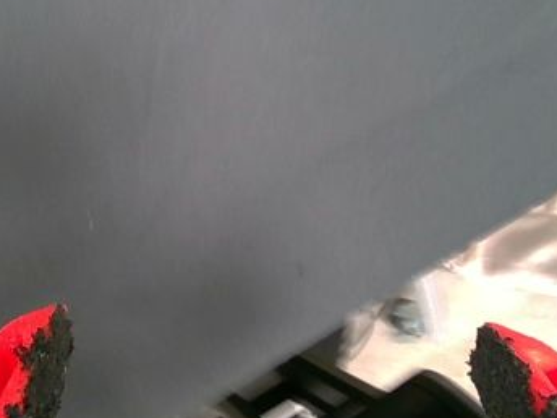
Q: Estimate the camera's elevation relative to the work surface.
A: approx. 161 millimetres
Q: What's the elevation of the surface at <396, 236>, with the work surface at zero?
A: approx. 0 millimetres
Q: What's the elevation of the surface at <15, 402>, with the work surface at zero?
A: approx. 89 millimetres
